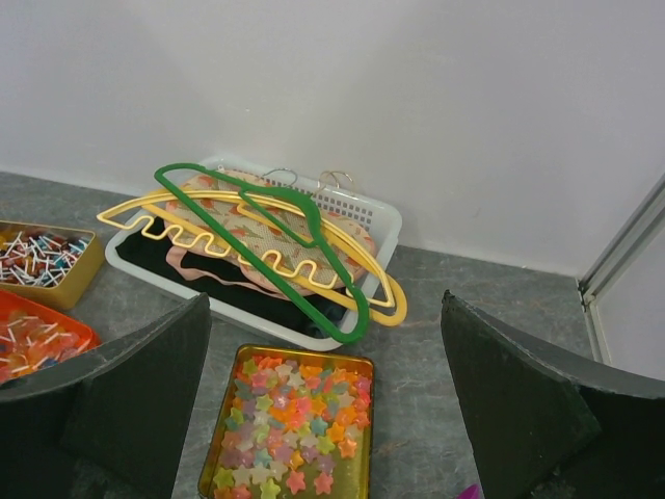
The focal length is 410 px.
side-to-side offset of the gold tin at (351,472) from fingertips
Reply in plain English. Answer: Taken left-right from the claw, the gold tin at (351,472) is located 2.5 centimetres to the right.
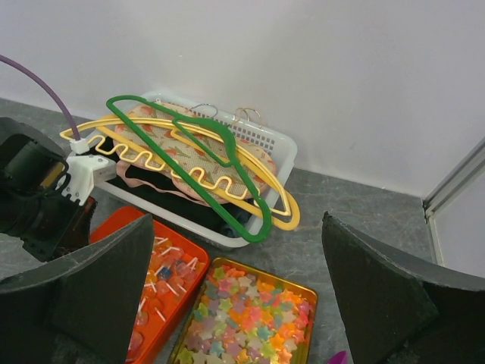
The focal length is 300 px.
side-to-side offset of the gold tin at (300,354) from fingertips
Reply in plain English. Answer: Taken left-right from the claw, the gold tin at (300,354) is located 8.6 centimetres to the right.
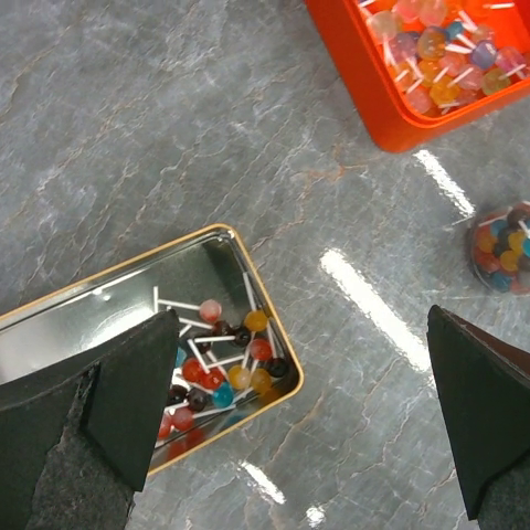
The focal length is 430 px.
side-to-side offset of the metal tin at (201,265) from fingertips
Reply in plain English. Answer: Taken left-right from the claw, the metal tin at (201,265) is located 7.2 centimetres to the left.
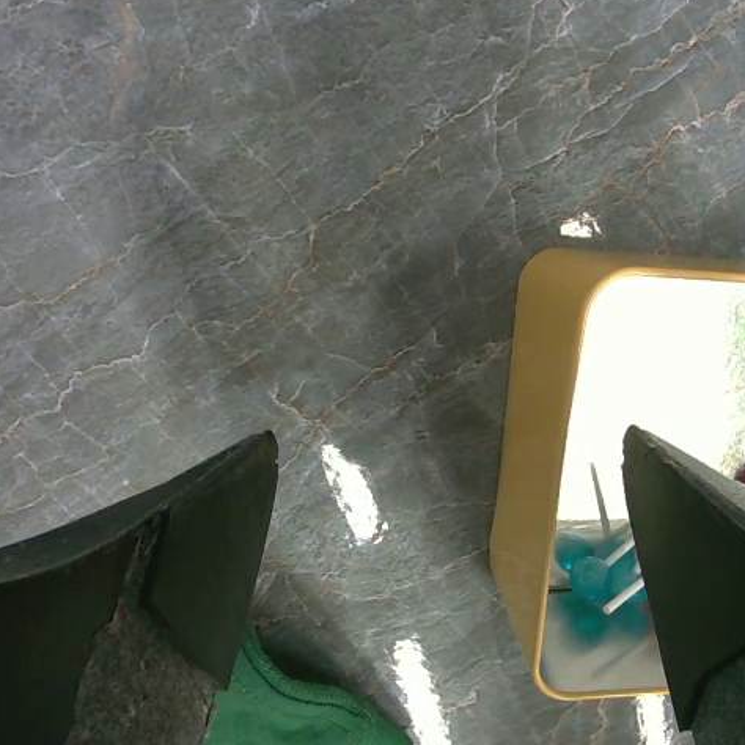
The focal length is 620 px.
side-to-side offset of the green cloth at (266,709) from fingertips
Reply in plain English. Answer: Taken left-right from the claw, the green cloth at (266,709) is located 5.1 centimetres to the left.
